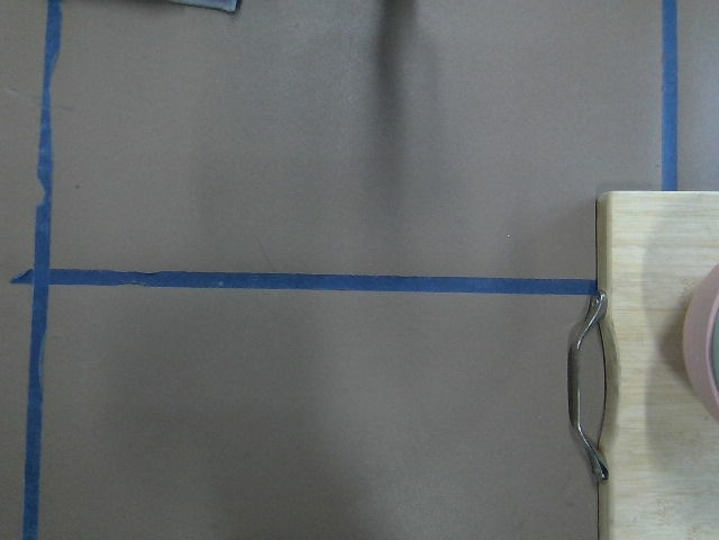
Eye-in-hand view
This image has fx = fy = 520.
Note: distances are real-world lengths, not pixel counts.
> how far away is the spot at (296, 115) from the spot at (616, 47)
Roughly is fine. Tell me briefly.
The distance is about 21 cm.
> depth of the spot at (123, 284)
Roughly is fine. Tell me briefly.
33 cm from the camera.
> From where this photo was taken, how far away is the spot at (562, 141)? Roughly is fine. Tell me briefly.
It's 34 cm away.
